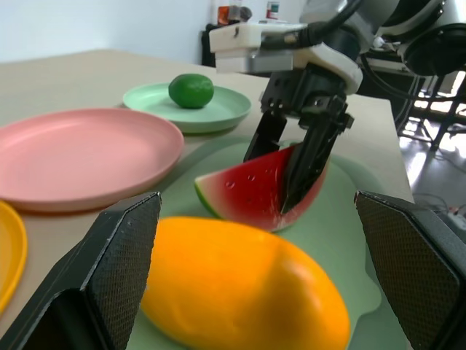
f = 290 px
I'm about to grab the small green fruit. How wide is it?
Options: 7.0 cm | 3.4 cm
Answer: 7.0 cm
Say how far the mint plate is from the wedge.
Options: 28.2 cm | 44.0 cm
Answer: 28.2 cm
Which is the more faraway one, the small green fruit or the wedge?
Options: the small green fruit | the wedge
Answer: the small green fruit
